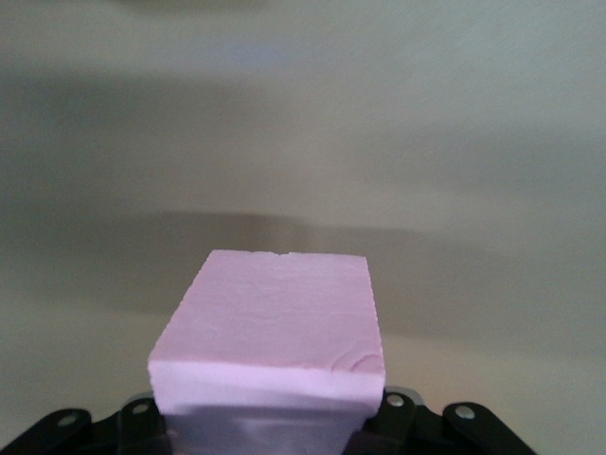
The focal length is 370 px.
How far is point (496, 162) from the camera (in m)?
0.20
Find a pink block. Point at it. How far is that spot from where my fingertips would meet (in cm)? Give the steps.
Where the fingertips would meet: at (281, 362), depth ≈ 16.4 cm
Pink block: at (266, 365), depth ≈ 9.7 cm
Ahead = object depth − fingertip depth = 9.7 − 16.4 = -6.7 cm
Right of the fingertips ≈ 0.1 cm
Down from the fingertips ≈ -2.4 cm
Straight-line distance = √(ahead² + right² + down²) = √((-6.7)² + 0.1² + (-2.4)²) = 7.1 cm
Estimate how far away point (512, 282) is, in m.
0.23
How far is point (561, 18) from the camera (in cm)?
16.7
